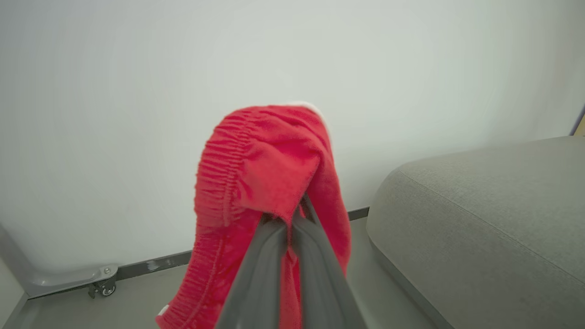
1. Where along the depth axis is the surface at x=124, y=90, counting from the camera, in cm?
47.3
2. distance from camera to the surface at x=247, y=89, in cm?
56.2
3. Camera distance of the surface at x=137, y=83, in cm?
47.7
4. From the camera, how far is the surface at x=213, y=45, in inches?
19.6
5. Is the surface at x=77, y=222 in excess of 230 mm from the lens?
yes
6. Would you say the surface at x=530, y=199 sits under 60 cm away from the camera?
yes
